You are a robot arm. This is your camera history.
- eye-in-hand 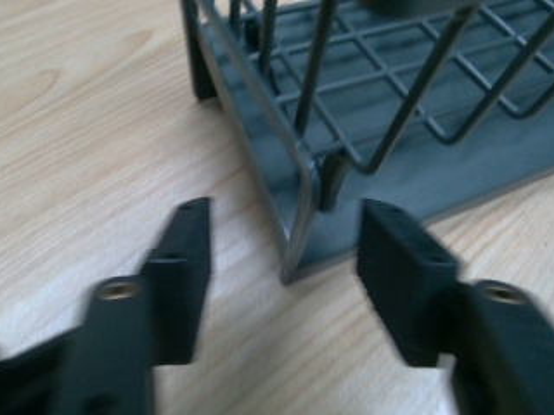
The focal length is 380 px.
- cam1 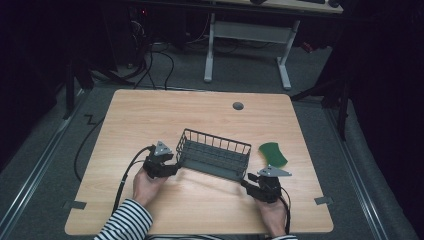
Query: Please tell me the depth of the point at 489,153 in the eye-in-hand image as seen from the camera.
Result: approximately 15.1 cm
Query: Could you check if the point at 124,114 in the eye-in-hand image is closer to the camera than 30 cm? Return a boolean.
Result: true
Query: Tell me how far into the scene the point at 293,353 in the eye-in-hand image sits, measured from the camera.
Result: approximately 11.6 cm
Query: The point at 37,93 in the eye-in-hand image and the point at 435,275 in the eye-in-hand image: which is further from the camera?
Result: the point at 37,93 in the eye-in-hand image
